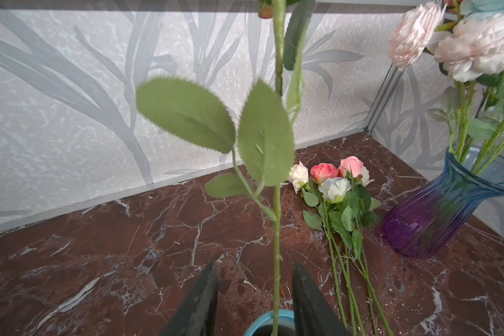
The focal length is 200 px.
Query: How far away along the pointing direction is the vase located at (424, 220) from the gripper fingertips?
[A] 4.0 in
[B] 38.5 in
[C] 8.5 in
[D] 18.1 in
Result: [C] 8.5 in
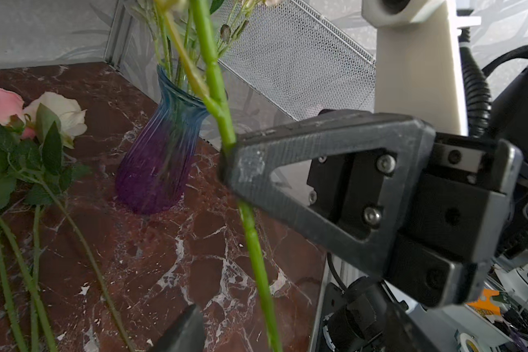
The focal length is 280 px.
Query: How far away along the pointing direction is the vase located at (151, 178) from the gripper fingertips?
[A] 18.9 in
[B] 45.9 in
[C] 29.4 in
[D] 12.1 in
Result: [D] 12.1 in
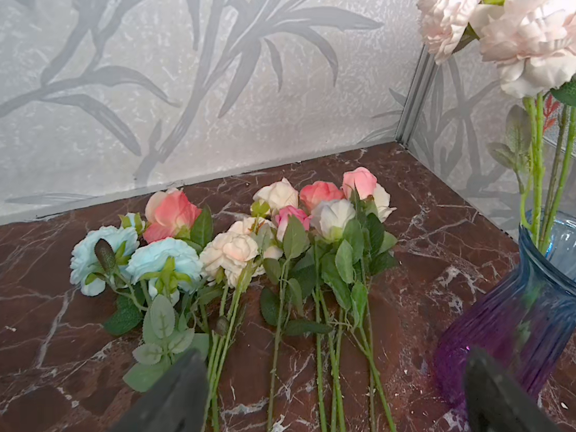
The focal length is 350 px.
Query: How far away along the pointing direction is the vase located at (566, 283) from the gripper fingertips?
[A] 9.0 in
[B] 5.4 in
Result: [B] 5.4 in
